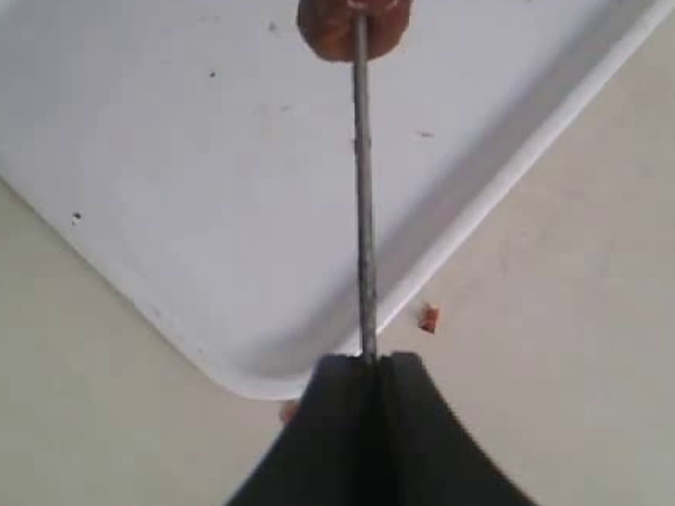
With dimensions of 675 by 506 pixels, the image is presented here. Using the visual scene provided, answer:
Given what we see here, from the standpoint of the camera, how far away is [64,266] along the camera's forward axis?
9.95 inches

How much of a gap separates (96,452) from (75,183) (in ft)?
0.28

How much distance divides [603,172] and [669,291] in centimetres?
4.4

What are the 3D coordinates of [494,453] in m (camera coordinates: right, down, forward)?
(0.047, 0.060, 0.237)

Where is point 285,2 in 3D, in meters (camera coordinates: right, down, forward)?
(-0.019, -0.090, 0.271)

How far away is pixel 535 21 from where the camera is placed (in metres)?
0.27

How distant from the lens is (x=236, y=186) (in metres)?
0.26

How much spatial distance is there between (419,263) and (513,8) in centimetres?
10.1

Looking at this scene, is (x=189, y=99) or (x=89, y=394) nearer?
(x=89, y=394)

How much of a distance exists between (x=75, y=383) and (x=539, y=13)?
19.9cm

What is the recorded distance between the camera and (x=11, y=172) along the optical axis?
0.25 metres

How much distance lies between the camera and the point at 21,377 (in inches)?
9.64

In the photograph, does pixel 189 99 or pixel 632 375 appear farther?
pixel 189 99

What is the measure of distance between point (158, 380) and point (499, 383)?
0.345ft

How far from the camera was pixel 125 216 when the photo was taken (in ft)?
0.83

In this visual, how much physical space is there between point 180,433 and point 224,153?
90mm

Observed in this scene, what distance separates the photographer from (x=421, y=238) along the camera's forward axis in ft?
0.81

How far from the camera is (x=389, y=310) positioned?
0.24 metres

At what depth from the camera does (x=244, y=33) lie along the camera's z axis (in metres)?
0.27

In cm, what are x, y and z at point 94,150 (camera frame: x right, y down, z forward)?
(-8.2, -3.5, 26.0)

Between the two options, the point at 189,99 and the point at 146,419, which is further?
the point at 189,99
